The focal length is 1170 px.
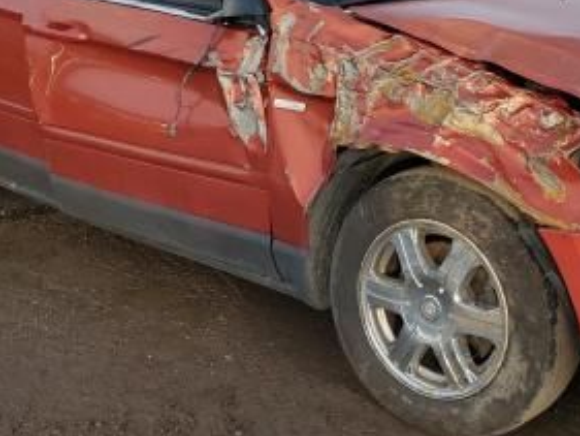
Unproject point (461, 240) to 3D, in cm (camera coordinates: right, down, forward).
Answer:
(48, 6, 323)

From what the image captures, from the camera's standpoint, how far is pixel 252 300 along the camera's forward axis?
4.64 metres

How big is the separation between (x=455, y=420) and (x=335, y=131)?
0.91 meters

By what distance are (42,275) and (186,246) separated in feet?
3.58

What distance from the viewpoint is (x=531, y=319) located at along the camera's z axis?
10.2 ft

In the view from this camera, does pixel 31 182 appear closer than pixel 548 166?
No

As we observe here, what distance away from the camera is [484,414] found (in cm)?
332

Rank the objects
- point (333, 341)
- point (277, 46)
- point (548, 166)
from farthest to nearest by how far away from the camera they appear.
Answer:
point (333, 341)
point (277, 46)
point (548, 166)

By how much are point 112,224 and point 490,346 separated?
1747 millimetres

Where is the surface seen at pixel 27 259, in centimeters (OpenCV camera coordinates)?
(-114, 18, 525)

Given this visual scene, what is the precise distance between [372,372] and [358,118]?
0.80 metres

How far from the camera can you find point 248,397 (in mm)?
3861

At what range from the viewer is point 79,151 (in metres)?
4.44

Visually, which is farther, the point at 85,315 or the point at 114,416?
the point at 85,315

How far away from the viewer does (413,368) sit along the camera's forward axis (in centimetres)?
352

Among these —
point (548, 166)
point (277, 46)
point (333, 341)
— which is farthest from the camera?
point (333, 341)

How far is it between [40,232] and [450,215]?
2.88 meters

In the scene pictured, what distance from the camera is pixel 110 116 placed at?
13.9 feet

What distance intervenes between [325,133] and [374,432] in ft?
3.03

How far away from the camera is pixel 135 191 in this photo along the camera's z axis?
4.25 meters

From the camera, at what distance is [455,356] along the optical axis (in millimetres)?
3389

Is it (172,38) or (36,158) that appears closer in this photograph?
(172,38)

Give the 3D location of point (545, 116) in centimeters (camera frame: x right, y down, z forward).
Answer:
(67, -27, 302)
